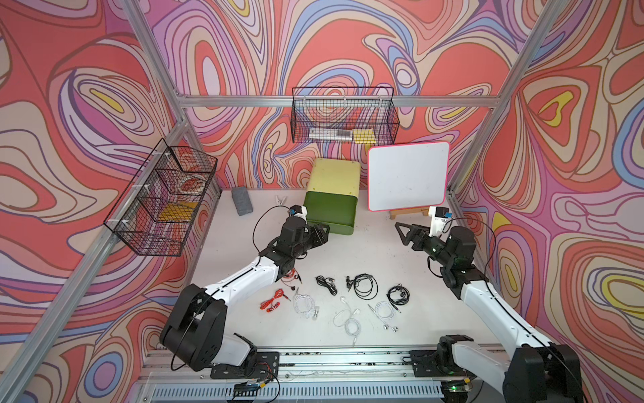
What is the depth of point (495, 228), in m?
0.955
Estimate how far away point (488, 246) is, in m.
1.010
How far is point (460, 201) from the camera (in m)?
1.216
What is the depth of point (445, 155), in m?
1.020
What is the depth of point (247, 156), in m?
1.115
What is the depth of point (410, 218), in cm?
111.5
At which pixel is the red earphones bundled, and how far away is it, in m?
(279, 293), 0.884 m
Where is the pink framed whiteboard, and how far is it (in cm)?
(405, 176), 102.7 cm
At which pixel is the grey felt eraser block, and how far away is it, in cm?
(240, 195), 116.6 cm
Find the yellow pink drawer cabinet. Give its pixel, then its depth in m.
(329, 175), 0.973 m
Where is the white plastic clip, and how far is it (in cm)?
(279, 203), 114.4 cm
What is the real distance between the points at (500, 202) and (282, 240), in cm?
82.9
